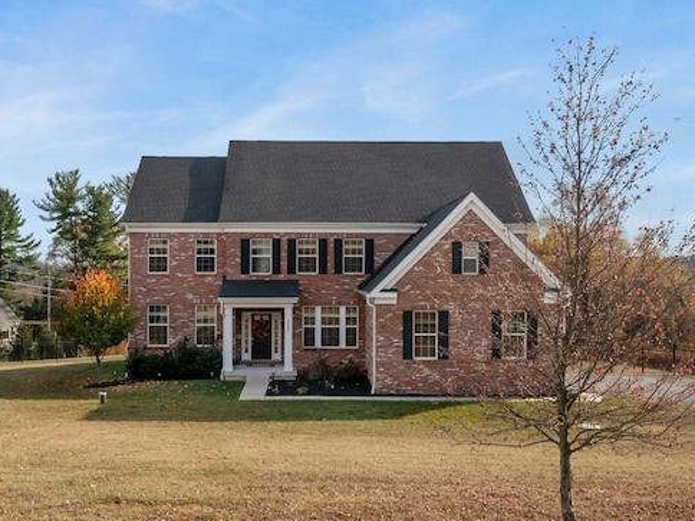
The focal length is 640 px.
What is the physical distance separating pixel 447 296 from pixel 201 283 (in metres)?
11.7

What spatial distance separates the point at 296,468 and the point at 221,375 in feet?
46.8

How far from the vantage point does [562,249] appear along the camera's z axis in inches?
370

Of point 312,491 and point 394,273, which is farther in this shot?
point 394,273

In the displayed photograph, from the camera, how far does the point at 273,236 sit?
27.9m

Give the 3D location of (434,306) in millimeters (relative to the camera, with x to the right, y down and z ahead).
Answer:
(3032, 1598, 22369)

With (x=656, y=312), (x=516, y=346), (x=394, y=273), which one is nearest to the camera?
(x=656, y=312)

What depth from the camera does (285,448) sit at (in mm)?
14781

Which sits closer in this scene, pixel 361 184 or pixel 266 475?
pixel 266 475

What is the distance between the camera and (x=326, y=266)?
27734 mm

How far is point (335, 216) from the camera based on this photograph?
27772 mm

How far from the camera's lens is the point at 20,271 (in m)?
58.1

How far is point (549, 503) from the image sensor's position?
10.6 metres

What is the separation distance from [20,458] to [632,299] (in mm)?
11961

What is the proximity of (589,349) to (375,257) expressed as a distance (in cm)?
1900

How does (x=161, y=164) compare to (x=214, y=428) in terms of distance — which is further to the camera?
(x=161, y=164)

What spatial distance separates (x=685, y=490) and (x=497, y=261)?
11.2 m

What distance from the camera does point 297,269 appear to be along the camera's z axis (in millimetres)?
27760

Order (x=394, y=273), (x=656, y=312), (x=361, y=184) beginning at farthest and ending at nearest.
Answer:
(x=361, y=184) > (x=394, y=273) > (x=656, y=312)

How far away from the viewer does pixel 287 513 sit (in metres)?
9.62

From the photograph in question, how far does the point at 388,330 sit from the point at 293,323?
619 centimetres

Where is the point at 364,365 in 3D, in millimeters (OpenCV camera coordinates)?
(693, 4372, 26855)

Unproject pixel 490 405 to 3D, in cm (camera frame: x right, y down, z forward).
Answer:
(440, 446, 1977)
